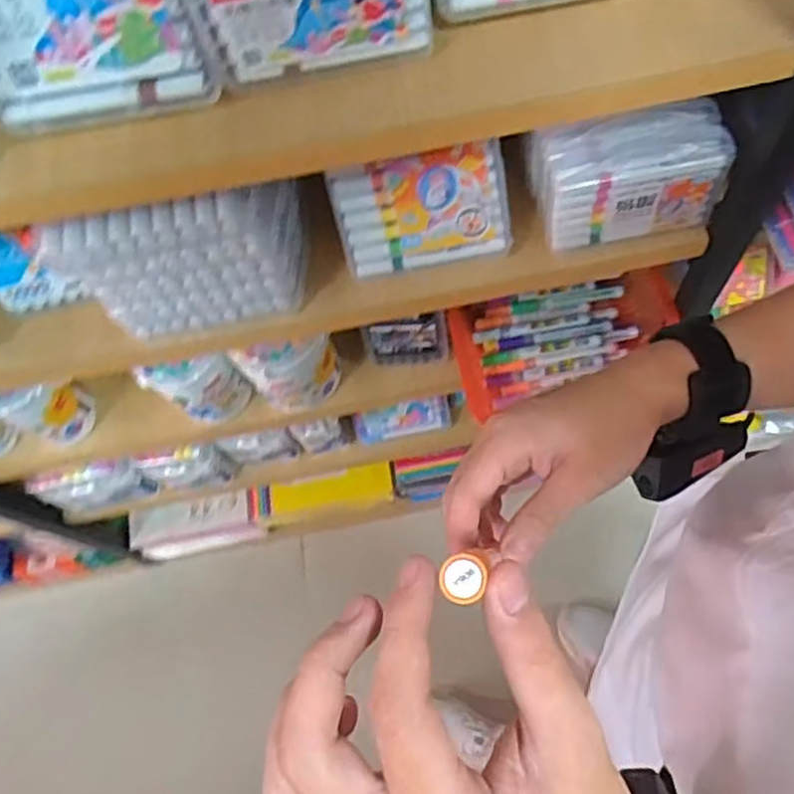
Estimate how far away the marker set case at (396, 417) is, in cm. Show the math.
Edge pixels: (354, 430), (450, 409)
Physical size ≈ 14.7 cm
Size in pixels = √((450 - 354)² + (430 - 409)²) = 98 px
Focal length ≈ 710 px
Distance = focal length × physical size / size in pixels = 710 × 14.7 / 98 = 106.5 cm
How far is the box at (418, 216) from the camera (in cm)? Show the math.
Edge pixels: (336, 228), (508, 194)
Physical size ≈ 15.8 cm
Size in pixels = √((508 - 336)² + (228 - 194)²) = 175 px
Distance = focal length × physical size / size in pixels = 710 × 15.8 / 175 = 64.1 cm
